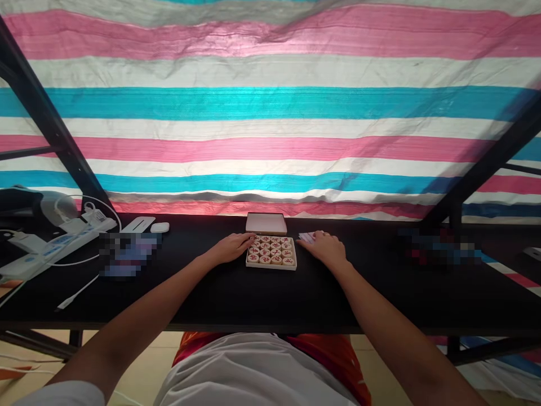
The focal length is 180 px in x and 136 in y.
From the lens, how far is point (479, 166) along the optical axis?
1.930 feet

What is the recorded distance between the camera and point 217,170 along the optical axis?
486 mm

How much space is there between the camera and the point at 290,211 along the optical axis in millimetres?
625

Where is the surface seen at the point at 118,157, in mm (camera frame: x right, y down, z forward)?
(-410, -163, 441)

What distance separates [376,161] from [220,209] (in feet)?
1.654

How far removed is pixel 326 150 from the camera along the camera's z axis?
48.9 cm

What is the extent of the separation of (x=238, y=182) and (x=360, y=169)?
13.85 inches

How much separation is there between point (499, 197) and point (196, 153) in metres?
1.003

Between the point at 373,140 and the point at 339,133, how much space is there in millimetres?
112

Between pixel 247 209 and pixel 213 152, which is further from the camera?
pixel 247 209

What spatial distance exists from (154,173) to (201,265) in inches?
13.61

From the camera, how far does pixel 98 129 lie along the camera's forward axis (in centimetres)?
40.1

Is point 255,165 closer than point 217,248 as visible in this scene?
No

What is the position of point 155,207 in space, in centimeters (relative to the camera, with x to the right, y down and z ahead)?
(-40.3, 1.9, 58.7)

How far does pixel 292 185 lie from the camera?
1.831 feet

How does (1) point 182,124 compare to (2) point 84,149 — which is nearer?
(1) point 182,124

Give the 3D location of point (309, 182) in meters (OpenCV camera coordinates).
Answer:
(0.115, -0.083, 0.561)

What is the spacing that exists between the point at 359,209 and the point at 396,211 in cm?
14.6

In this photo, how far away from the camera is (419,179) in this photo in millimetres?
574

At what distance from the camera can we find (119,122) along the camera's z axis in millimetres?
386

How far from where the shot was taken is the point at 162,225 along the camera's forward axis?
511 millimetres
